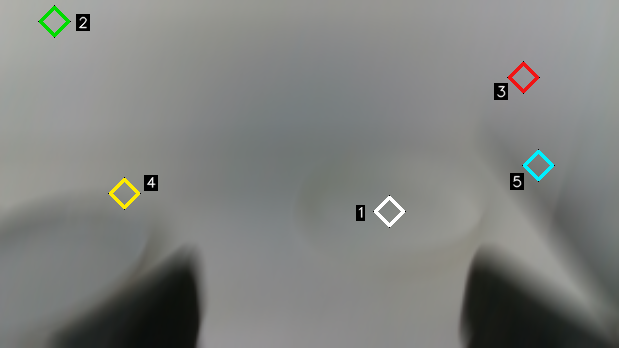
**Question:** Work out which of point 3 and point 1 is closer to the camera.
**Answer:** Point 1.

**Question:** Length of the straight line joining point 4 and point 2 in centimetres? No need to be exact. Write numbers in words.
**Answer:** Twenty-six centimetres.

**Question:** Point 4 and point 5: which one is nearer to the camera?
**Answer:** Point 4.

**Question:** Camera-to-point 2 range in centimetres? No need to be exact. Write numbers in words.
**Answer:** Fifty-eight centimetres.

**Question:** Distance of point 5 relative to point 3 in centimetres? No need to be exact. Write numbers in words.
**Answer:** Fourteen centimetres.

